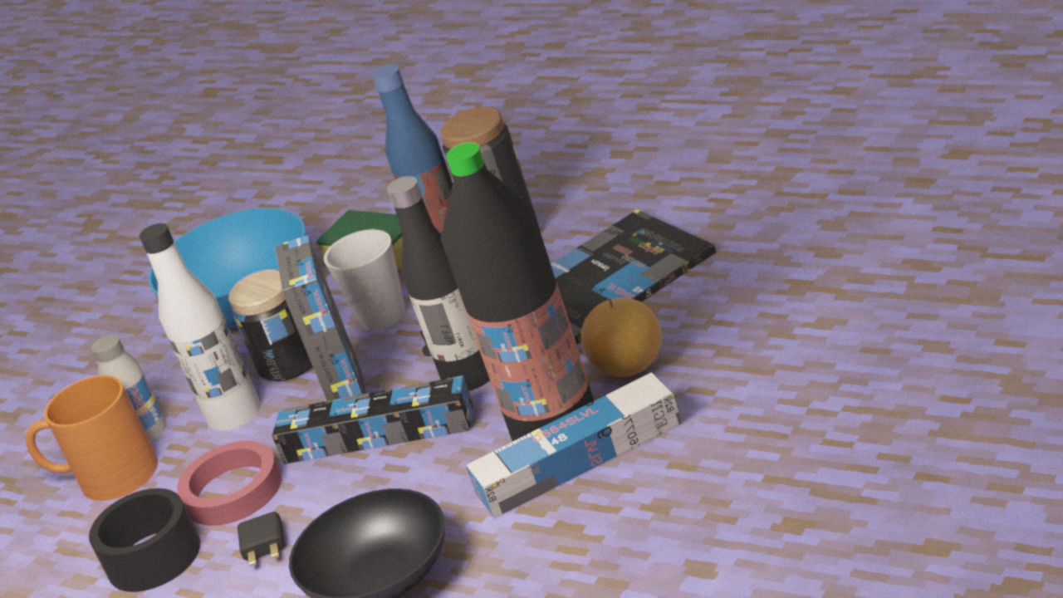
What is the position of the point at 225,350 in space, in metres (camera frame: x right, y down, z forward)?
(-0.313, 0.052, 2.018)

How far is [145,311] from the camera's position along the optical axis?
2.313 metres

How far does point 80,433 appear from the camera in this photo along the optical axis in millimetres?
1962

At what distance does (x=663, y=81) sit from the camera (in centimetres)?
243.6

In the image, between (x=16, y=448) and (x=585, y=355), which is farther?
(x=16, y=448)

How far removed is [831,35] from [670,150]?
28.6 cm

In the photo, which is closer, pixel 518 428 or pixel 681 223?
pixel 518 428

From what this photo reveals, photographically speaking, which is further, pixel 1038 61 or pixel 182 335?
pixel 1038 61

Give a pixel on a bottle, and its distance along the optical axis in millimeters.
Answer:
[435, 289], 1928 millimeters

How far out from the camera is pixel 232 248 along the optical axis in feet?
7.557

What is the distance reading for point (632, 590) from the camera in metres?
1.682

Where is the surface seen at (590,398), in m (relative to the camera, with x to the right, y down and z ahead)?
(0.056, 0.095, 1.881)

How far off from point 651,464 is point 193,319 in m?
0.498

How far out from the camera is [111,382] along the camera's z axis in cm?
201.8

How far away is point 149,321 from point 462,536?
2.126ft

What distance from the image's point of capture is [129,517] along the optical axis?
1.920 metres

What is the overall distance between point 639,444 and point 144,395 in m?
0.549

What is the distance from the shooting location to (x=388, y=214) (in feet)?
7.439

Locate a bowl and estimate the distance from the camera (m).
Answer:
(369, 546), 1.823 m
